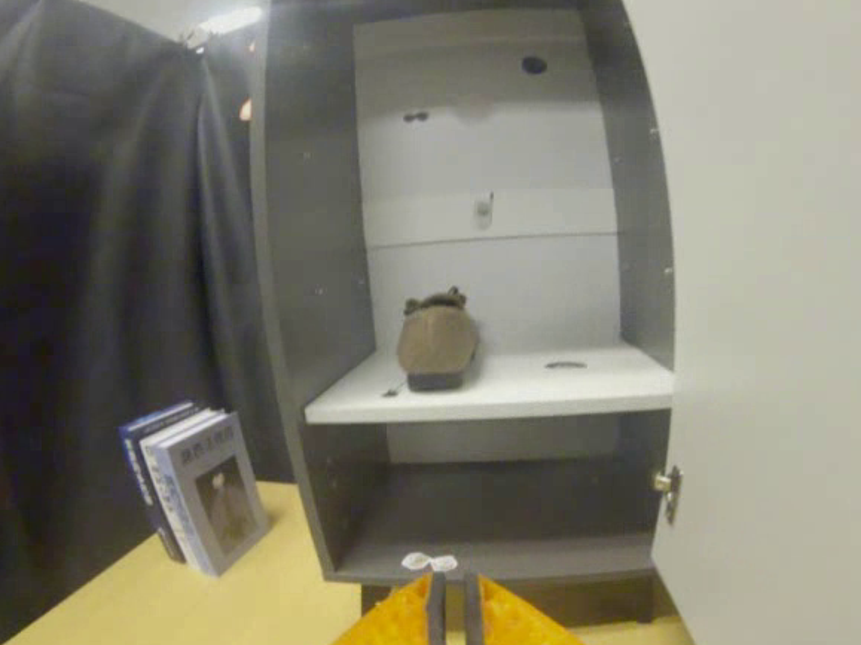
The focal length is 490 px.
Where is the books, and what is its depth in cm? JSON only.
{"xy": [197, 486], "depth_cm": 59.2}
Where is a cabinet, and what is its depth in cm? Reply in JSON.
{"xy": [305, 278], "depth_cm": 43.9}
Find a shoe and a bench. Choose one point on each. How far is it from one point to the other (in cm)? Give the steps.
Shoe: pixel (437, 341), depth ≈ 43.2 cm
Bench: pixel (164, 642), depth ≈ 45.1 cm
Gap in the image plane ≈ 55.0 cm
Depth gap = 45.1 - 43.2 = 1.9 cm
Straight-line distance = sqrt(gap in the image plane^2 + depth gap^2) = sqrt(55.0^2 + 1.9^2) = 55.0 cm
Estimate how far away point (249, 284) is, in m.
0.84
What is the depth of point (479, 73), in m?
0.56
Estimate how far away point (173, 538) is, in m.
0.61
